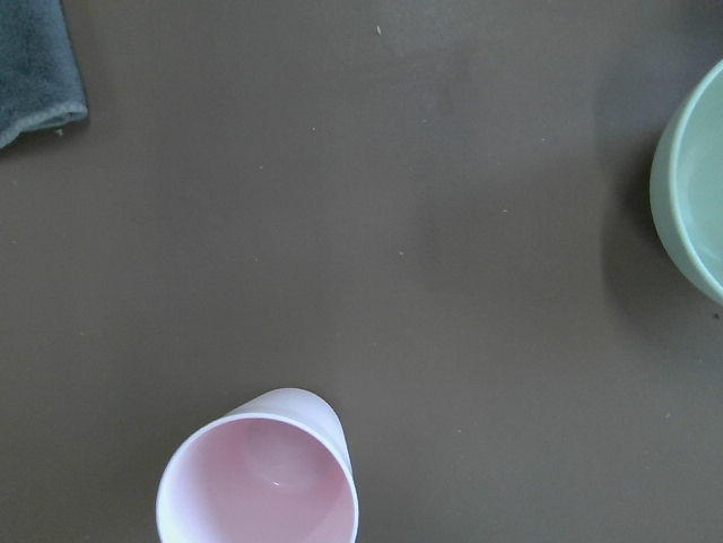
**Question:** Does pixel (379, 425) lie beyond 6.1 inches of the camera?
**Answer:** Yes.

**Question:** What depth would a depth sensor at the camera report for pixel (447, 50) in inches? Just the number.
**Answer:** 10.9

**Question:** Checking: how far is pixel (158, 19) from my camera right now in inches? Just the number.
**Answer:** 11.0

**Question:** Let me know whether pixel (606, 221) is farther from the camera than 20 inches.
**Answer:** No.

